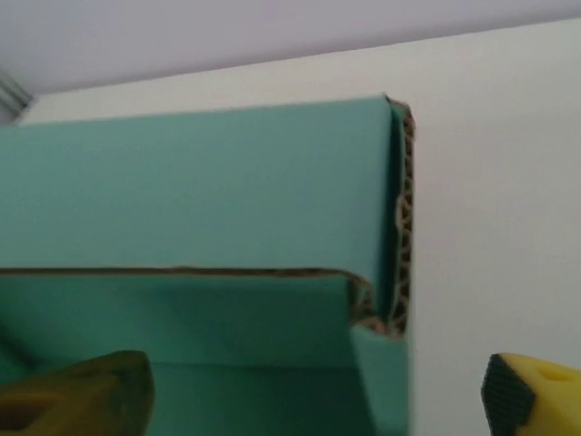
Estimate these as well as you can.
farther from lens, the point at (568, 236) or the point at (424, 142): The point at (424, 142).
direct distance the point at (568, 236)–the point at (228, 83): 15.5 inches.
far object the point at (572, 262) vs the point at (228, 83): The point at (228, 83).
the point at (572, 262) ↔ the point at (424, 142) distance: 5.9 inches.
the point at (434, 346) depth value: 10.4 inches.
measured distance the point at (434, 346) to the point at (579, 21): 12.9 inches.
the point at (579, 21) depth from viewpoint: 14.6 inches.
